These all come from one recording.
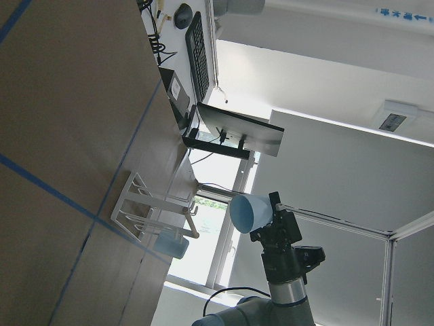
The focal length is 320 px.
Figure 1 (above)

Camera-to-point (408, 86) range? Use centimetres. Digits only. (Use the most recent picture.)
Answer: 221
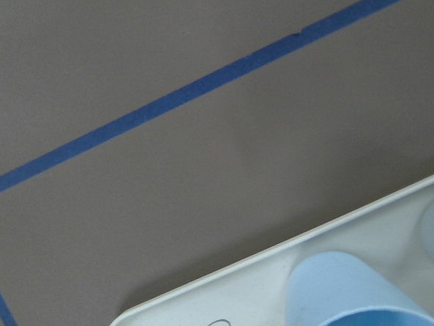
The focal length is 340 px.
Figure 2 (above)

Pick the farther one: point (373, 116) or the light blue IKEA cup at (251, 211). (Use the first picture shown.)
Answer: point (373, 116)
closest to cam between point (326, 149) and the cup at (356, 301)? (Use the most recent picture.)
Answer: cup at (356, 301)
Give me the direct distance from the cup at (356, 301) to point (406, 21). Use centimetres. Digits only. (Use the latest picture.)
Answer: 16
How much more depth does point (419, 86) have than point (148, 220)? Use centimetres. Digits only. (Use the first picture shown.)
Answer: 137
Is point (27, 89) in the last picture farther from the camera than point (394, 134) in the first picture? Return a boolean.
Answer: false
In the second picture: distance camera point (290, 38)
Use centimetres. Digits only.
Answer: 20
